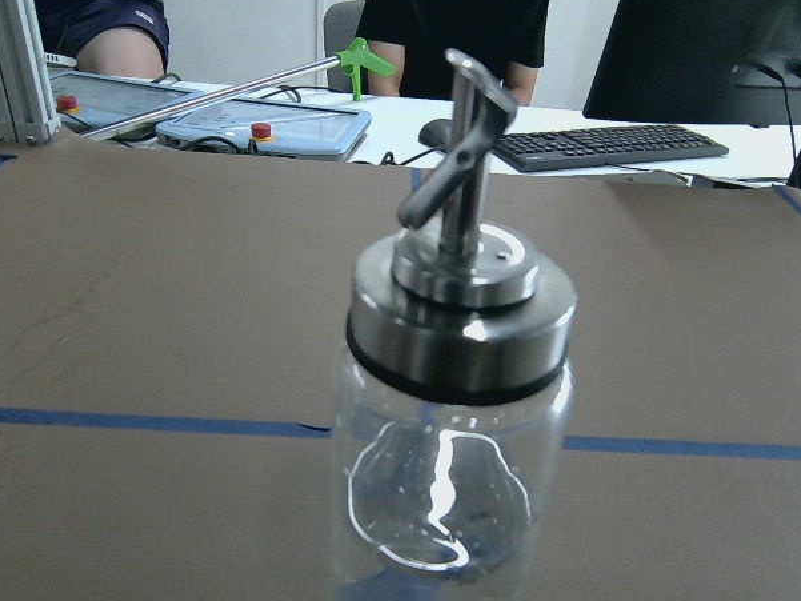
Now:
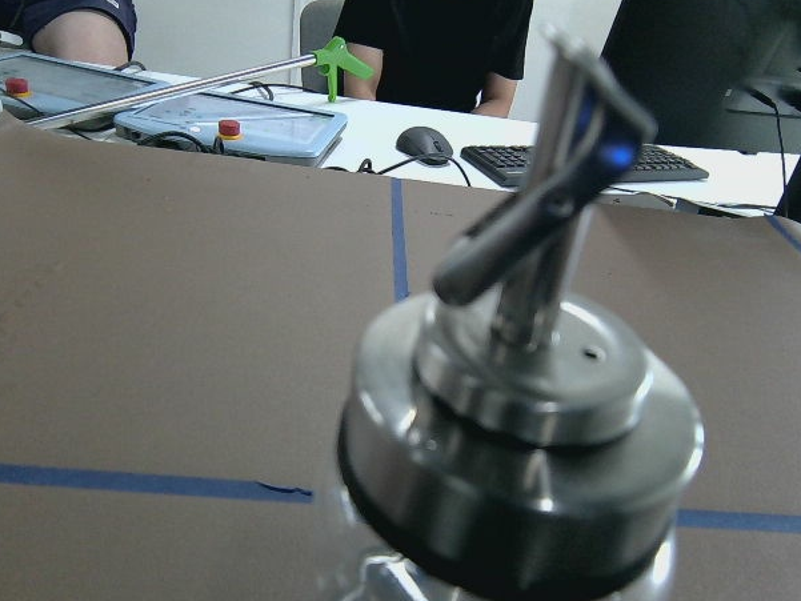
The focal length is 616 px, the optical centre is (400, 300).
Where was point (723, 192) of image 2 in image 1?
[742, 167]
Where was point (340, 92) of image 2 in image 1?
[364, 90]
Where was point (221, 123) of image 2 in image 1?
[253, 126]
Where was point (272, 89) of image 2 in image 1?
[299, 92]
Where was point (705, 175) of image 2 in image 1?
[725, 151]
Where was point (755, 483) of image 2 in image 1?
[737, 419]
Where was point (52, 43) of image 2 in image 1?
[93, 60]
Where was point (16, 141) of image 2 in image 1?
[75, 153]
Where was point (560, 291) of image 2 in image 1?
[474, 214]
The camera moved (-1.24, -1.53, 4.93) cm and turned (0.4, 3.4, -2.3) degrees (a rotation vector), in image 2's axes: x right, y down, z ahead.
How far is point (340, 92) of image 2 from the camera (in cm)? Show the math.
In image 1: (364, 90)
Lens distortion: small
Corrected for the turn = (364, 90) rotated by (-0.4, -3.4, 2.3) degrees = (336, 92)
Shift in x = 336 - 340 = -4 px, too small to triangulate
Estimated depth ≈ 141.9 cm
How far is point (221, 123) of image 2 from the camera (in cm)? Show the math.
In image 1: (253, 126)
Lens distortion: small
Corrected for the turn = (253, 126) rotated by (-0.4, -3.4, 2.3) degrees = (221, 121)
Shift in y = 121 - 123 = -2 px, too small to triangulate
Estimated depth ≈ 83.6 cm
